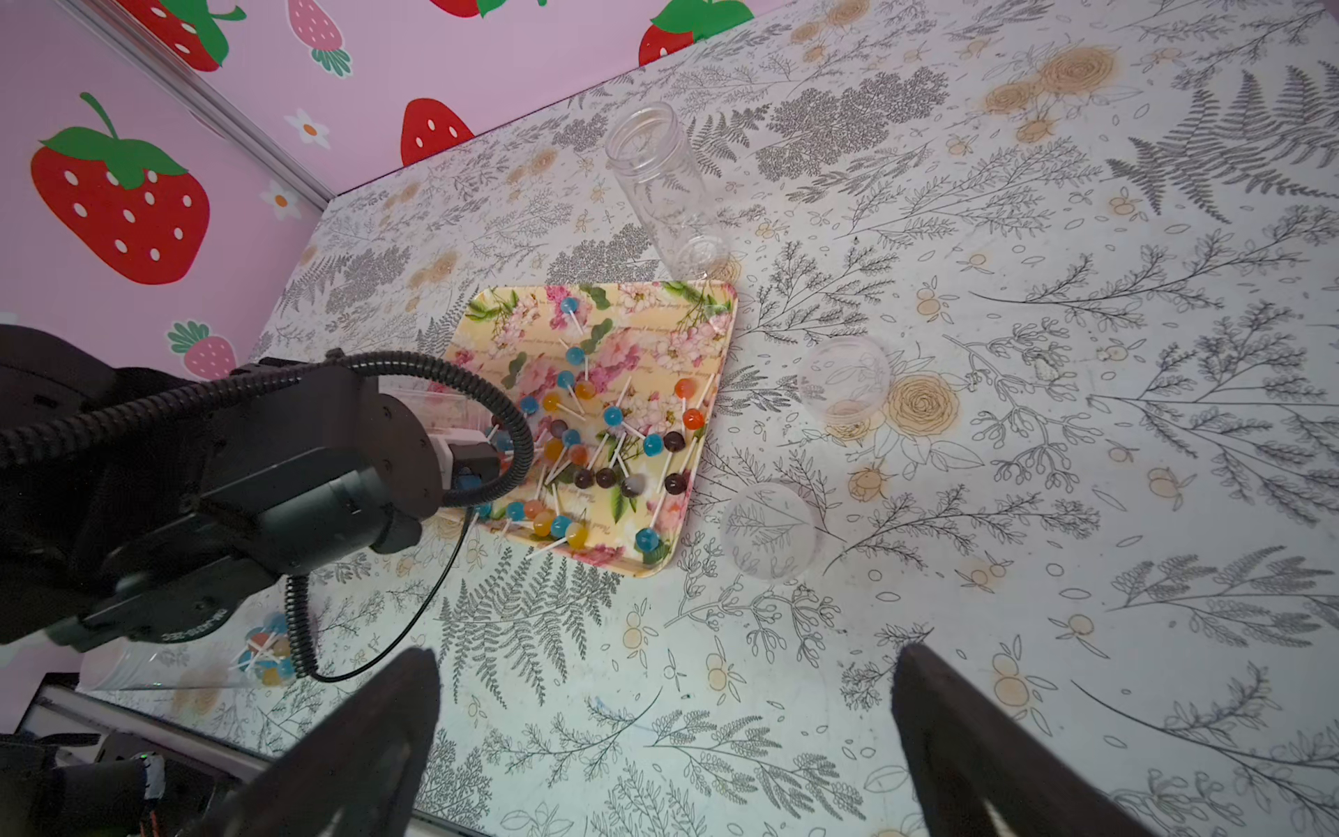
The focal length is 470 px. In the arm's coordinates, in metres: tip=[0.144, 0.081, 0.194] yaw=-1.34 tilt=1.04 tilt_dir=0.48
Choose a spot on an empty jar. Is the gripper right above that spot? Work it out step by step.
Empty jar: pixel (655, 182)
Going straight down, the gripper lands at: (804, 693)
Error right in the image ≈ -0.043 m
Error up in the image ≈ 0.278 m
Image right, in the arm's axes = (cos(yaw), sin(yaw)) = (cos(-1.34), sin(-1.34)) = (0.229, -0.973)
Image up, in the arm's axes = (-sin(yaw), cos(yaw)) = (0.973, 0.229)
Move = error right * image right + error up * image up = -0.043 * (0.229, -0.973) + 0.278 * (0.973, 0.229) = (0.261, 0.106) m
Goal = tip + move = (0.144, 0.081) + (0.261, 0.106) = (0.405, 0.187) m
Distance to move = sqrt(0.261^2 + 0.106^2) = 0.282 m
Lined up (within 0.02 m)? 0.282 >= 0.02, so no
